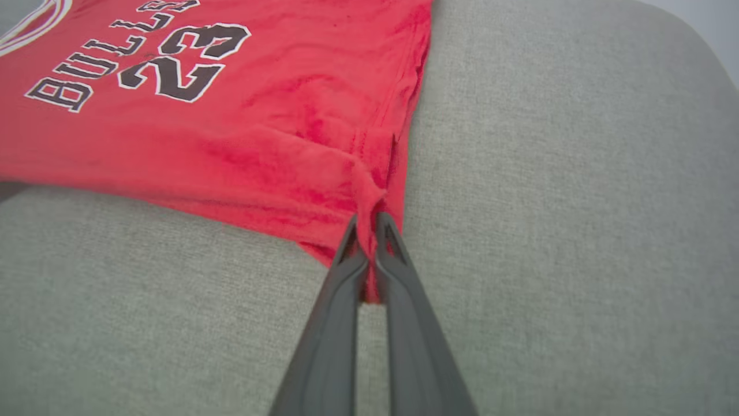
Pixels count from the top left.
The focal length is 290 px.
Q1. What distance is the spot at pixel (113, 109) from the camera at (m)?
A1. 0.194 m

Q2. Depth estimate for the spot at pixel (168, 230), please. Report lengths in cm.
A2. 16.6 cm

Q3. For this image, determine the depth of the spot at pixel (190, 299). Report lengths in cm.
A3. 15.2 cm

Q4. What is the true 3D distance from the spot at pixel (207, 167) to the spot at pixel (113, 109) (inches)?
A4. 3.9 in

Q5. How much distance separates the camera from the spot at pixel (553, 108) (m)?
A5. 0.200 m

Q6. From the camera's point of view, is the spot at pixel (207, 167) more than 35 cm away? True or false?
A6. False

